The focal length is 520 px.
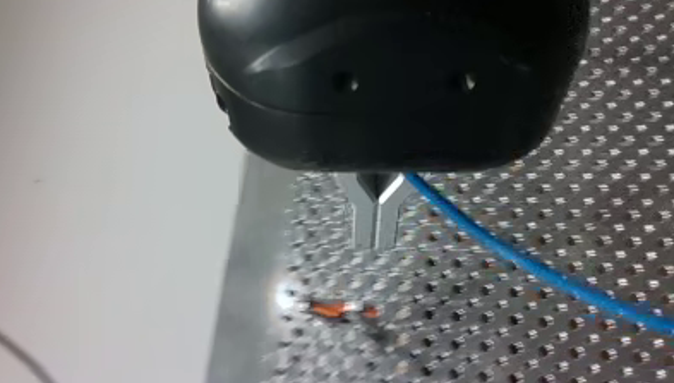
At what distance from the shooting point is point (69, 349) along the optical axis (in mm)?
440

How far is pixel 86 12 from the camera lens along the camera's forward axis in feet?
1.914

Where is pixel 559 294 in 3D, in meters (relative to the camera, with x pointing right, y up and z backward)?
(0.159, -0.073, -0.372)

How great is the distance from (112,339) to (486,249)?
12.37 inches

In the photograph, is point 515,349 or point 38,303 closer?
point 515,349

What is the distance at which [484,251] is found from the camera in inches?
15.46

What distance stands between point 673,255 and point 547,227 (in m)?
0.083

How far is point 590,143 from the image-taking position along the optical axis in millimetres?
406

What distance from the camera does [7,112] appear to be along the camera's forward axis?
21.86 inches

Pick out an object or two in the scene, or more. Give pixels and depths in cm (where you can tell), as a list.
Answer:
- blue cable [530,263]
- small orange clip [337,310]: 40.2 cm

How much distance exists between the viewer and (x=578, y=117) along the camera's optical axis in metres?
0.416

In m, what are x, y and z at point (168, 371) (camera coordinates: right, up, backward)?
(-0.134, -0.144, -0.414)

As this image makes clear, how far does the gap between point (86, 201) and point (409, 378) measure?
33.5cm

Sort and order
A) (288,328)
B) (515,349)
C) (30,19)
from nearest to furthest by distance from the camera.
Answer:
1. (515,349)
2. (288,328)
3. (30,19)

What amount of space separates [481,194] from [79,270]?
0.354m

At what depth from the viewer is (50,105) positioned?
54.6cm

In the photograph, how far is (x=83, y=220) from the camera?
48.4 cm

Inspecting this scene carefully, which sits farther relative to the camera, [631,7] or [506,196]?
[631,7]
